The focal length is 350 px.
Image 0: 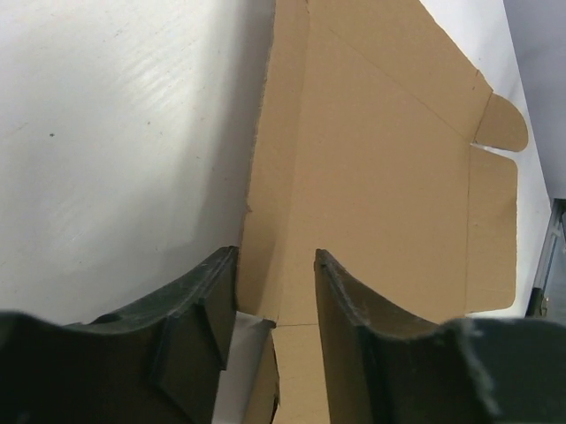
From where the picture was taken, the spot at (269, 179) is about 15.7 cm away.
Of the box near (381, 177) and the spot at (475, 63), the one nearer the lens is the box near (381, 177).
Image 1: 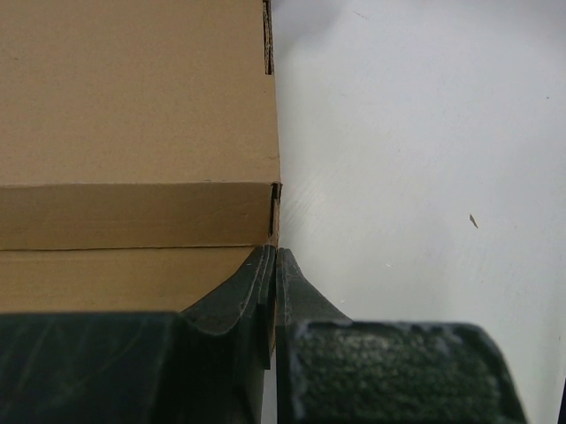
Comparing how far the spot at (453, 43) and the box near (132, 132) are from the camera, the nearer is the box near (132, 132).
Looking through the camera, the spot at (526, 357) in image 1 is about 17.9 cm away.
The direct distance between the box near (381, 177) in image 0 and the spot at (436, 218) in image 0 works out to 9.5 cm.
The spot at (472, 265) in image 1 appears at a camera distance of 19.9 cm.
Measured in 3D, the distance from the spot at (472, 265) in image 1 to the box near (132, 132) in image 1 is 19.2 cm.
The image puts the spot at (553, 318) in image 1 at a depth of 18.9 cm.
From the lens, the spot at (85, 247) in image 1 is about 17.8 cm away.
